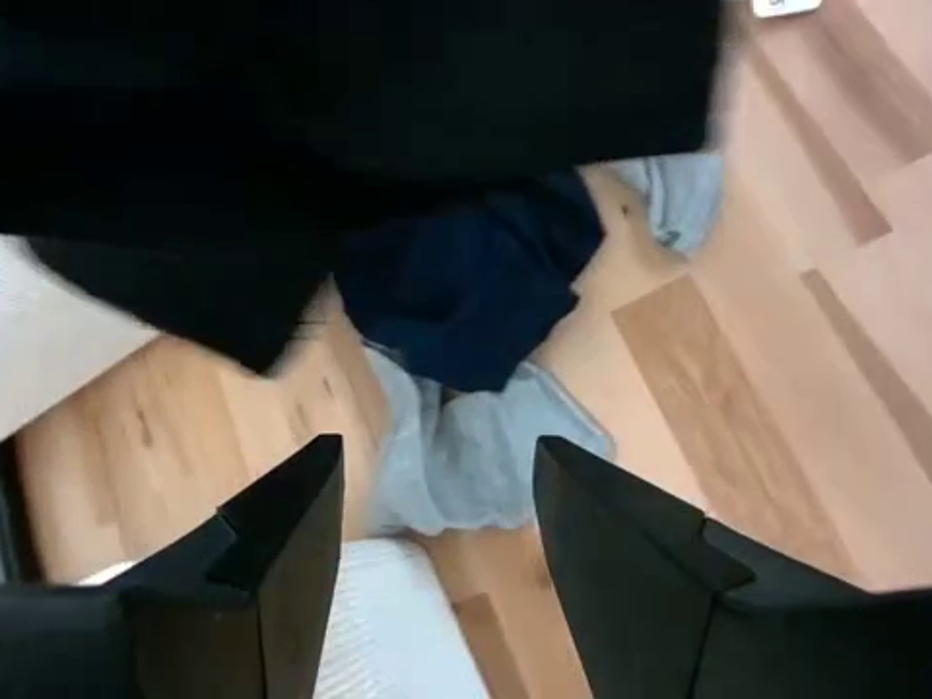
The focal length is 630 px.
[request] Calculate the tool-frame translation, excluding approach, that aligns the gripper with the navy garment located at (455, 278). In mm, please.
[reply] right 27 millimetres, then down 23 millimetres
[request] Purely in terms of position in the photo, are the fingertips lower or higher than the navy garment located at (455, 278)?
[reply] lower
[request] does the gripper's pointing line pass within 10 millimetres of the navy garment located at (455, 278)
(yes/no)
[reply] no
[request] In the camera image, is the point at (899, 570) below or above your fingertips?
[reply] below
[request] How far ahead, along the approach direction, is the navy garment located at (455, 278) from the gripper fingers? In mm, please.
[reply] 243 millimetres
